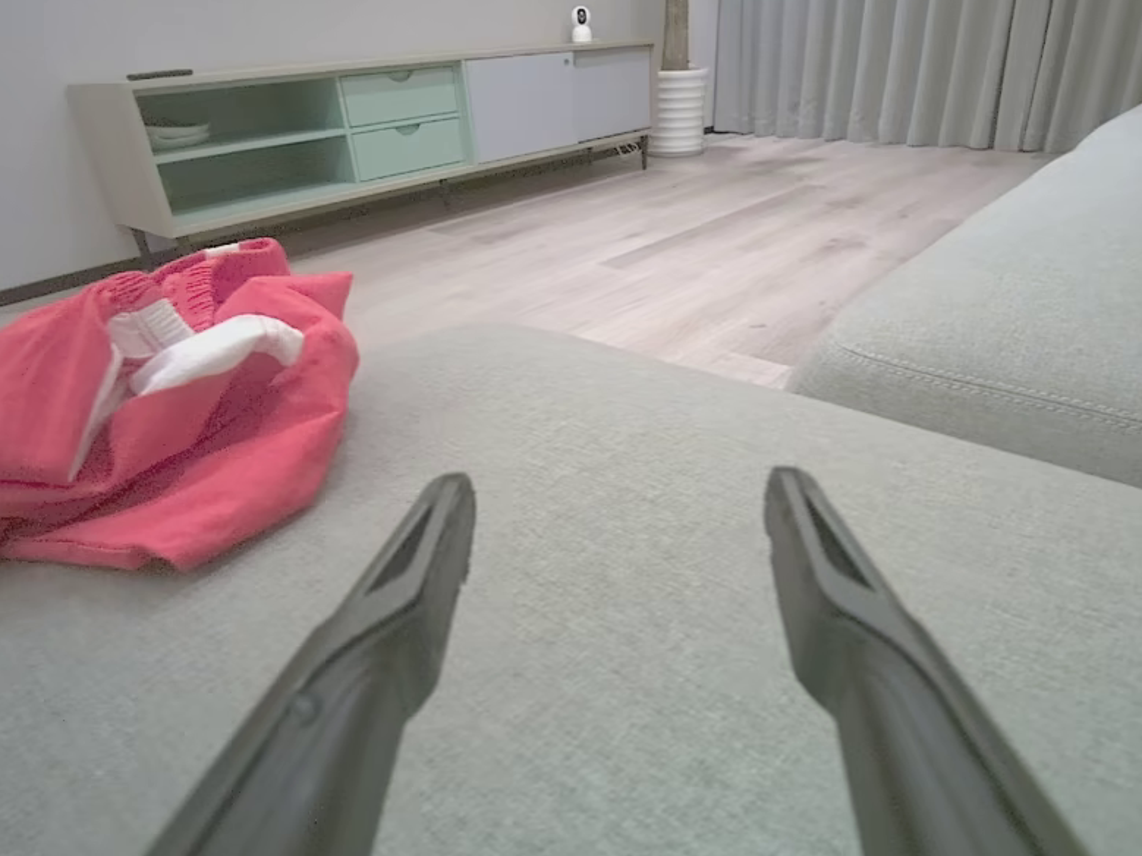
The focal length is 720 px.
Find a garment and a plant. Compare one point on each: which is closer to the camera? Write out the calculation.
Garment: pixel (109, 440), depth ~ 28.5 cm
Plant: pixel (675, 56), depth ~ 331.4 cm
Comparison: 28.5 < 331.4
Answer: garment
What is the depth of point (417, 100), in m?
2.219
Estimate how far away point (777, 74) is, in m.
3.691
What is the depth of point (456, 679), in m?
0.220
